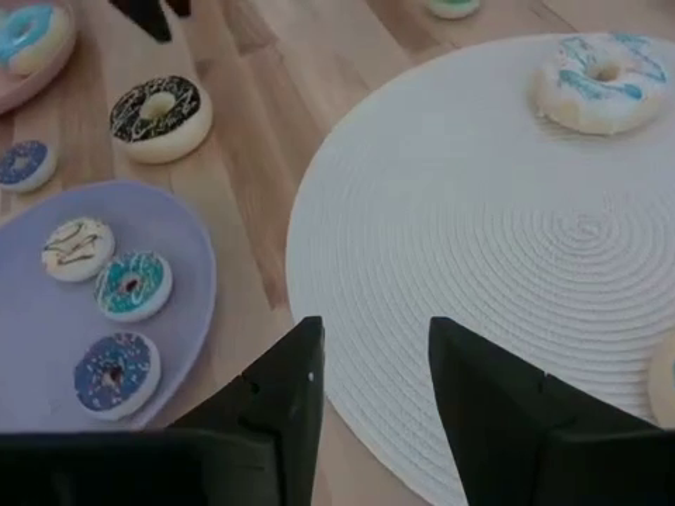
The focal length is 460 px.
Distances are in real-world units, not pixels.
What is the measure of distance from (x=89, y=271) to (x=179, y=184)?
0.304 feet

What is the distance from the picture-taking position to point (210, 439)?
0.118 ft

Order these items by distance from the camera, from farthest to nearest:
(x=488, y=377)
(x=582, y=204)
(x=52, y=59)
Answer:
(x=52, y=59), (x=582, y=204), (x=488, y=377)

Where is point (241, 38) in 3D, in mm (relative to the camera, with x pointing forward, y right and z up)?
(440, -92, 205)

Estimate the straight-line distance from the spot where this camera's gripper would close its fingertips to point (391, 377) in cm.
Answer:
15.1

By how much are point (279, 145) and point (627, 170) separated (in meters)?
0.242

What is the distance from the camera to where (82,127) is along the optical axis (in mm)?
408

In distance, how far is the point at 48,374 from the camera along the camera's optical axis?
0.277m

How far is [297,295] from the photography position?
285mm

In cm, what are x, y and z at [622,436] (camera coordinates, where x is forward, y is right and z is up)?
(4.6, 2.9, -1.9)

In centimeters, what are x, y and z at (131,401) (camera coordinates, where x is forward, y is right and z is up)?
(24.8, -11.3, -8.1)

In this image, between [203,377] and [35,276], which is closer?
[203,377]

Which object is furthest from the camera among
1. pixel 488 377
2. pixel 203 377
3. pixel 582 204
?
pixel 582 204

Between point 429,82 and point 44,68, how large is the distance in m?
0.357

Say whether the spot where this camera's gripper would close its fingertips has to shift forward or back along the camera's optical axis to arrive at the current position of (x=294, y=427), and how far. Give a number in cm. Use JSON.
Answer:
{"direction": "back", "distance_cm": 4.1}

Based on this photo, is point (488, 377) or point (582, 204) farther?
point (582, 204)

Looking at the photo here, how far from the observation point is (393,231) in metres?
0.299

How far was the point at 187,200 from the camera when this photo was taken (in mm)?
343

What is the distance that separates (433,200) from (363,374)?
126mm

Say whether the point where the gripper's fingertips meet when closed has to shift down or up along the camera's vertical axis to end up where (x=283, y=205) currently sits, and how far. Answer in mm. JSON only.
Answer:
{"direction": "up", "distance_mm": 53}

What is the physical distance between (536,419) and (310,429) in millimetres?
39

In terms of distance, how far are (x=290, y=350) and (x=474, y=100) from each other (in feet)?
1.032

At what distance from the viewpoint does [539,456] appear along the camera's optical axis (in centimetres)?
6.1

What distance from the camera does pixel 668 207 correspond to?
0.914 ft

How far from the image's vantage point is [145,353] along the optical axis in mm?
261

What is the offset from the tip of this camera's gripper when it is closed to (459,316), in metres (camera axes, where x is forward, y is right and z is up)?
(0.153, 0.059, -0.016)

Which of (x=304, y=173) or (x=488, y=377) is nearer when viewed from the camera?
(x=488, y=377)
